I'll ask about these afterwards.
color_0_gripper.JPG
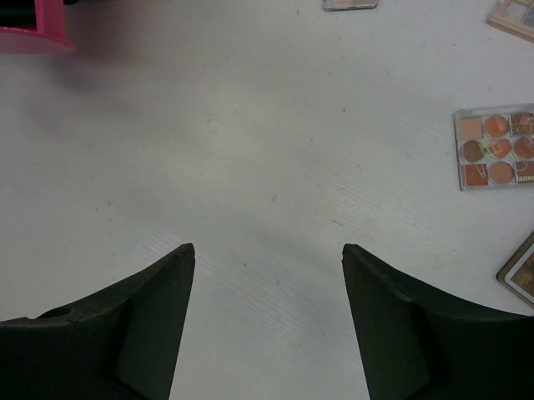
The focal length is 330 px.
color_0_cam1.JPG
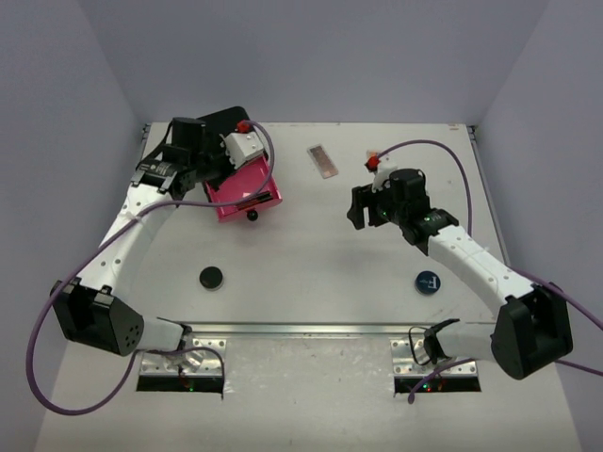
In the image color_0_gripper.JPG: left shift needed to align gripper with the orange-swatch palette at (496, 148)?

No

